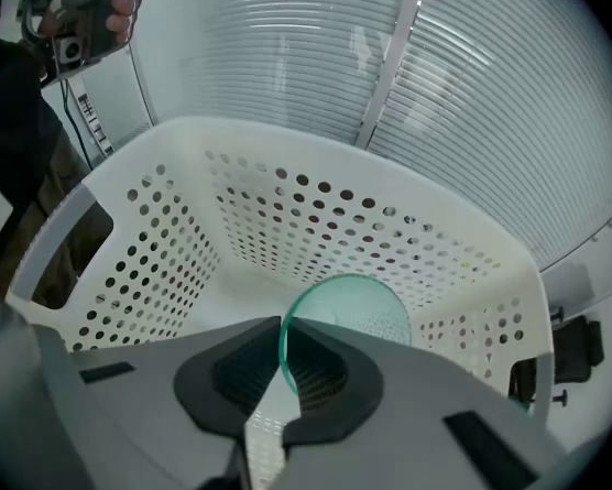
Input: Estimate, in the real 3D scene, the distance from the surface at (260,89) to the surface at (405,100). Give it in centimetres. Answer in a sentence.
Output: Taking depth into account, the surface at (260,89) and the surface at (405,100) are 44.0cm apart.
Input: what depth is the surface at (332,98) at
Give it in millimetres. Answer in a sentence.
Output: The z-distance from the camera to the surface at (332,98) is 381mm.
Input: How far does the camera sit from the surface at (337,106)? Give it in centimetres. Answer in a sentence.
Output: Relative to the camera, the surface at (337,106) sits at a depth of 39.6cm.
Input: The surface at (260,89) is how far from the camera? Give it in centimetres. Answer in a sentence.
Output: From the lens, the surface at (260,89) is about 40.6cm away.
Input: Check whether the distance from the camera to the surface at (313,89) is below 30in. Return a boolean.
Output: true
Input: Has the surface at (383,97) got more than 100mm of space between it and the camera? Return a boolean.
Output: true
